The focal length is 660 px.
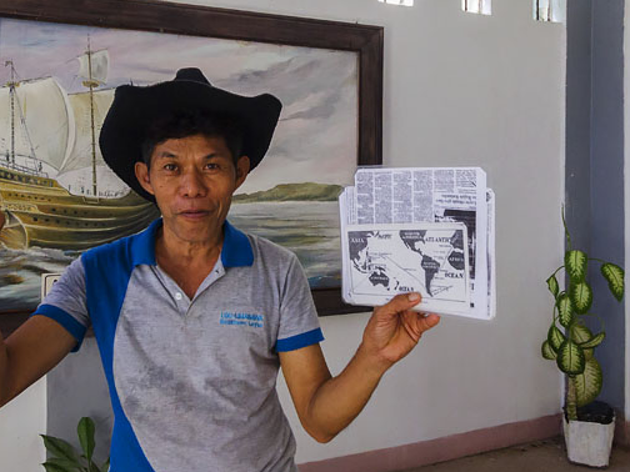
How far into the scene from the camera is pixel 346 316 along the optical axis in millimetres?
3580

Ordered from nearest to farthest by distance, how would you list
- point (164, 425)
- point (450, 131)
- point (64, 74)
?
point (164, 425) < point (64, 74) < point (450, 131)

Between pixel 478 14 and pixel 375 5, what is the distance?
72 centimetres

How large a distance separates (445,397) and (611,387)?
45.5 inches

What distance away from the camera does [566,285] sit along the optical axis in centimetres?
421

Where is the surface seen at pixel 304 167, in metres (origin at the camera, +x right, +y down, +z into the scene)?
(-0.06, -0.35, 3.35)

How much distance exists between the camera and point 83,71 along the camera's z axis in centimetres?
283

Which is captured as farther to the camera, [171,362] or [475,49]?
[475,49]

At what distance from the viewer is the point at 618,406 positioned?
13.9 ft

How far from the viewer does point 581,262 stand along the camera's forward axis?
12.5 ft

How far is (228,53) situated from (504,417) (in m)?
2.71

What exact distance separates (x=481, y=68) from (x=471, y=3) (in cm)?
43

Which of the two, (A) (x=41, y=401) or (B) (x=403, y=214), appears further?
(A) (x=41, y=401)

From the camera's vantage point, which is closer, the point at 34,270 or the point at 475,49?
the point at 34,270

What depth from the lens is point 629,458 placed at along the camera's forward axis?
13.2 ft

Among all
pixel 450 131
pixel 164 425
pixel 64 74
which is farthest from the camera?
pixel 450 131

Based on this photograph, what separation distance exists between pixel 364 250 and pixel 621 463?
3.28 metres

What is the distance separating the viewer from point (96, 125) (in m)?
2.85

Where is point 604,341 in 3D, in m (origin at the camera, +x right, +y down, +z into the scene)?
(1.81, 0.66, 4.27)

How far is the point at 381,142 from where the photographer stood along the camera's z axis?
3574 millimetres

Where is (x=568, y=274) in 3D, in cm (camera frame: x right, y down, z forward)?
(147, 22, 394)

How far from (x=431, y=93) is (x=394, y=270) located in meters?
2.60

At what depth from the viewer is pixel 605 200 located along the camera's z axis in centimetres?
422
